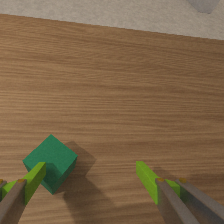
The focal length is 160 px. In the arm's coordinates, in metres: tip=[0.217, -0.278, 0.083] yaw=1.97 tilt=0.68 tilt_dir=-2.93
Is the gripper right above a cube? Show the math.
Cube: at (54, 161)
Spot straight below the gripper: (84, 180)
Offset right in the picture ≈ -0.036 m
Offset up in the picture ≈ 0.009 m
Picture right, in the arm's axes = (cos(yaw), sin(yaw)) = (cos(1.97), sin(1.97)) = (-0.389, 0.921)
Picture up, in the arm's axes = (-sin(yaw), cos(yaw)) = (-0.921, -0.389)
Move = offset right × picture right + offset up × picture up = -0.036 × (-0.389, 0.921) + 0.009 × (-0.921, -0.389) = (0.006, -0.037) m
Target = tip + move = (0.217, -0.278) + (0.006, -0.037) = (0.223, -0.315) m
Length of the move = √(0.006² + (-0.037)²) = 0.037 m
Lined up (within 0.02 m)? 0.037 ≥ 0.02, so no
